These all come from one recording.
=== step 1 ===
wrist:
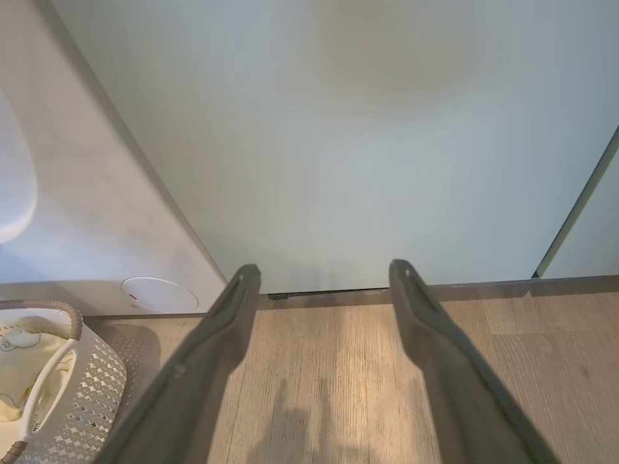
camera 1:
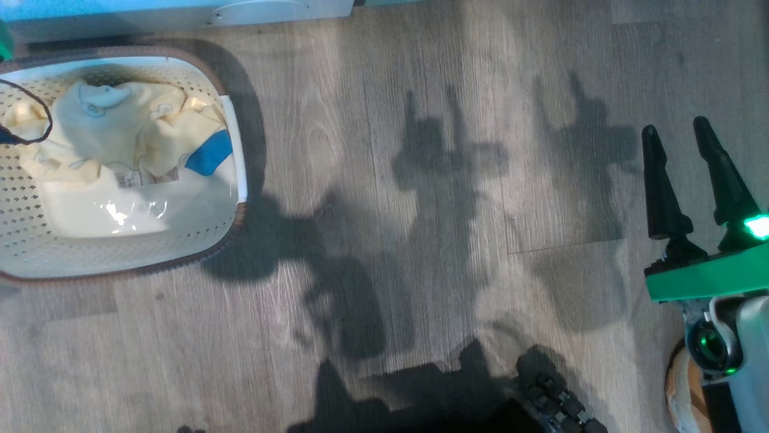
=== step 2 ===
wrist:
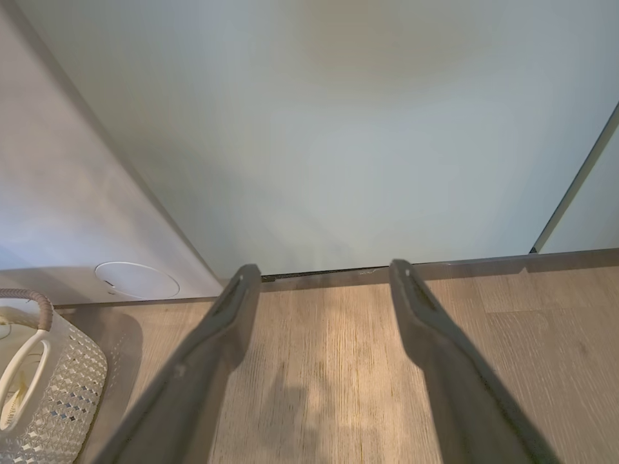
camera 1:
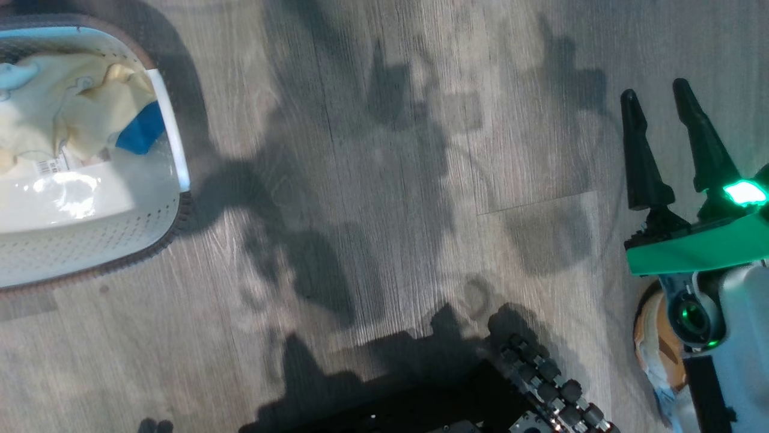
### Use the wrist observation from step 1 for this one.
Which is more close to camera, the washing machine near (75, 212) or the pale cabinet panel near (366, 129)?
The pale cabinet panel

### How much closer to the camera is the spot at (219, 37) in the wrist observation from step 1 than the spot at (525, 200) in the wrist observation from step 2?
3.9 inches

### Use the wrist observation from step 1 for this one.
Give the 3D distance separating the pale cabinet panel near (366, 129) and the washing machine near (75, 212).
~12.9 inches

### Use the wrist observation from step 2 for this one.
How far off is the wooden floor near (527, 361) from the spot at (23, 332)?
~26.6 inches

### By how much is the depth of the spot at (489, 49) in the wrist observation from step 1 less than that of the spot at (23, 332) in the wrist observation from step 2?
8.8 inches

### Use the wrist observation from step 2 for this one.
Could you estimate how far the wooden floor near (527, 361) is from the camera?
~15.3 inches

